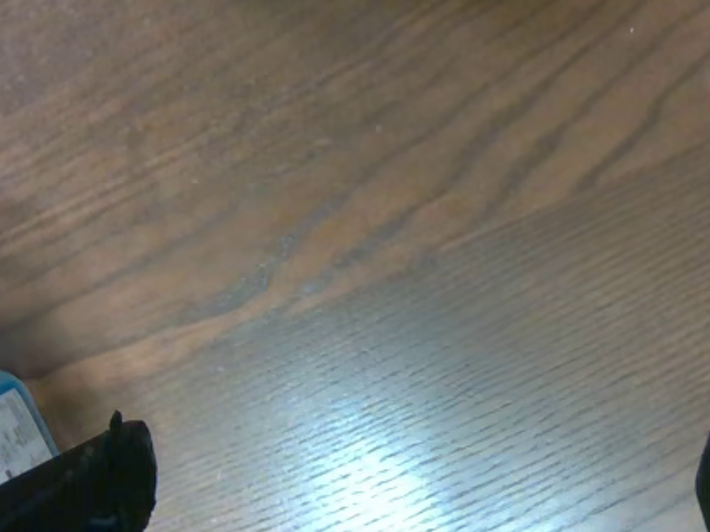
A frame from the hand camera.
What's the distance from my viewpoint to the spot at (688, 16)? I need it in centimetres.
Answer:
21.7 cm.
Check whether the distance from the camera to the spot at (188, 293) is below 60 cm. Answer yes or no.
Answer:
Yes.
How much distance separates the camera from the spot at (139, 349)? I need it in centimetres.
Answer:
27.3 cm.
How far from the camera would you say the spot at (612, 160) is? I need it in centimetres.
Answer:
22.9 cm.
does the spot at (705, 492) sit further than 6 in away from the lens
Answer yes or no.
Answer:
No.
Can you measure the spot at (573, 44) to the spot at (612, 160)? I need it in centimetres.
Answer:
5.2 cm.
